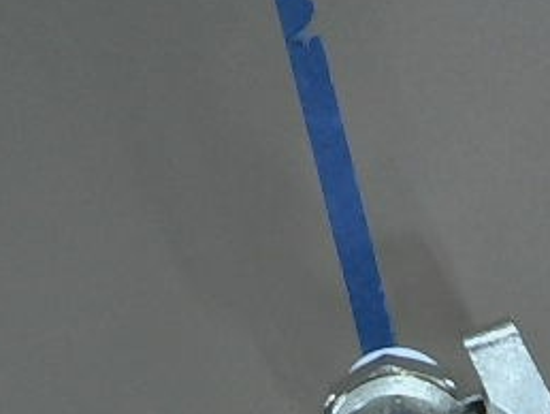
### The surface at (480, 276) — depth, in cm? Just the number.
26.7

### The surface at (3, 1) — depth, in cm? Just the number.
27.3

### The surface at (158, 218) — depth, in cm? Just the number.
27.6

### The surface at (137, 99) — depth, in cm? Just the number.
27.2

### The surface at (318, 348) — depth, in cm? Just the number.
27.6

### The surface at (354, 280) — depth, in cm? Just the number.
27.1

